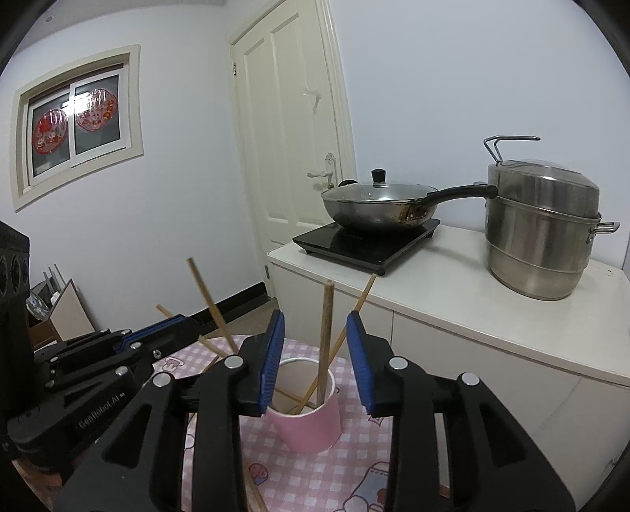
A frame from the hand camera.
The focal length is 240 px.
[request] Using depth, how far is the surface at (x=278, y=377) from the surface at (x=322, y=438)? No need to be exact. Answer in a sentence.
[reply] From the surface at (x=278, y=377) to the surface at (x=322, y=438) it is 9 centimeters.
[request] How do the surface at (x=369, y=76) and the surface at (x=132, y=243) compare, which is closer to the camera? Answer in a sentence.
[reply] Between the surface at (x=132, y=243) and the surface at (x=369, y=76), the nearer to the camera turns out to be the surface at (x=369, y=76).
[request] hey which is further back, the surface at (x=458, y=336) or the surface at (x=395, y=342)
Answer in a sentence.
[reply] In terms of distance to the camera, between the surface at (x=458, y=336) and the surface at (x=395, y=342) the larger belongs to the surface at (x=395, y=342).
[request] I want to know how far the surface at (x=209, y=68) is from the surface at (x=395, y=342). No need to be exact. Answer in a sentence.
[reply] In the real scene, the surface at (x=209, y=68) and the surface at (x=395, y=342) are separated by 190 centimeters, point to point.
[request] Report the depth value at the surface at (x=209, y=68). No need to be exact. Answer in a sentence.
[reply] From the viewpoint of this photo, the surface at (x=209, y=68) is 121 centimeters away.
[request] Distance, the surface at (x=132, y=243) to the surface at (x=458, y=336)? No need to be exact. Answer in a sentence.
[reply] From the surface at (x=132, y=243) to the surface at (x=458, y=336) it is 164 centimeters.
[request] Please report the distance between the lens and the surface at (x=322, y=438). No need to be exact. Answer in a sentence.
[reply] The camera is separated from the surface at (x=322, y=438) by 21 centimeters.
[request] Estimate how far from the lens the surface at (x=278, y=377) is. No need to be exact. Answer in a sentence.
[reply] Looking through the camera, the surface at (x=278, y=377) is about 25 centimeters away.
